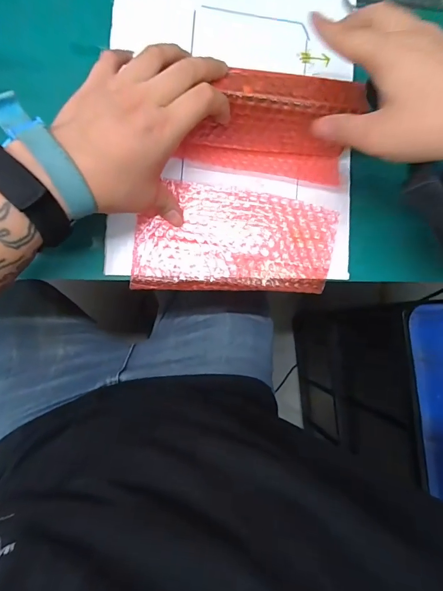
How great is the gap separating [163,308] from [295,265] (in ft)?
0.993

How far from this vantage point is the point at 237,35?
0.365m

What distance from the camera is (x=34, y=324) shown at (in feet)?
1.890

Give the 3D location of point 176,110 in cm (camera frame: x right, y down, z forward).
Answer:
(-3.3, -13.6, 25.8)

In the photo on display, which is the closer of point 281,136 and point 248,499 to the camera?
point 248,499

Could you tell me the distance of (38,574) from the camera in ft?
0.559

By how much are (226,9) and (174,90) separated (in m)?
0.179

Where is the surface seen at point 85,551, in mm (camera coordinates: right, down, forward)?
(-71, 134, 184)

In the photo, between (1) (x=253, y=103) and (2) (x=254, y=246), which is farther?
(2) (x=254, y=246)

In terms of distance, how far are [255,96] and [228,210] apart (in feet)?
0.325

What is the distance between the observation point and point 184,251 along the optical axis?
342 millimetres

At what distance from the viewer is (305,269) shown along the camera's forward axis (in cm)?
35.3

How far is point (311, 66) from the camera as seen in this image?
1.208ft

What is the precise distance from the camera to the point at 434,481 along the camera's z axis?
50.6 cm

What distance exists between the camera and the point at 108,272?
0.341 metres

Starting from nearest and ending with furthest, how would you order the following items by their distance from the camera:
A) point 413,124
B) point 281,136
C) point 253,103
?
point 413,124
point 253,103
point 281,136

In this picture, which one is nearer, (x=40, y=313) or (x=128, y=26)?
(x=128, y=26)

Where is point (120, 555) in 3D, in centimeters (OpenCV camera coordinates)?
(-5.2, 13.5, 18.3)

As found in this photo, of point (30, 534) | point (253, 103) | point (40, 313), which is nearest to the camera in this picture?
point (30, 534)

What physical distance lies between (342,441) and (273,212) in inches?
24.90

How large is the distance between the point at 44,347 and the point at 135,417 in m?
0.257

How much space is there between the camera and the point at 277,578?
169 millimetres

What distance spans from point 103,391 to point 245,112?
35.8 cm
